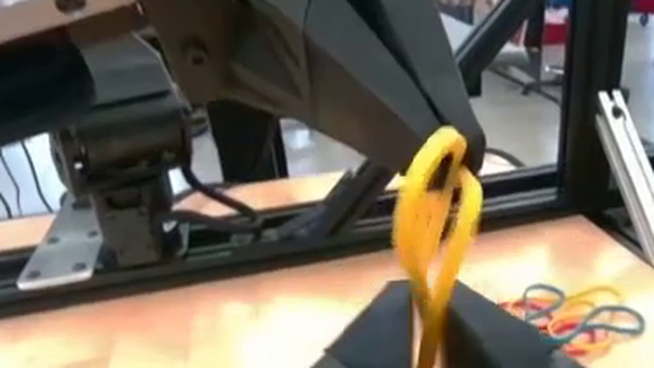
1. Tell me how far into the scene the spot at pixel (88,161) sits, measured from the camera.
0.380 metres
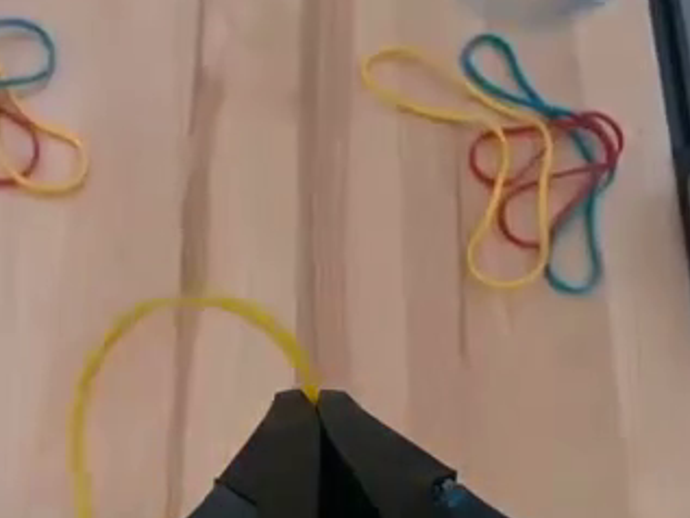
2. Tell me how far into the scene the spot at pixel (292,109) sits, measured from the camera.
0.317 metres
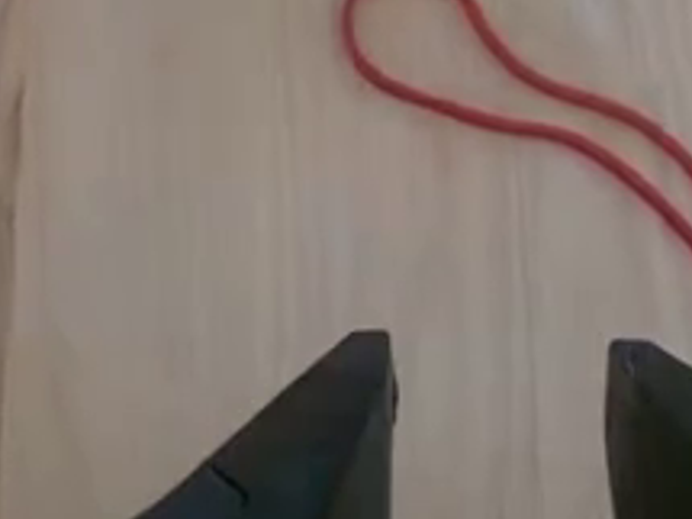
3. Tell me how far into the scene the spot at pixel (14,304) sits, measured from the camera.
0.186 metres
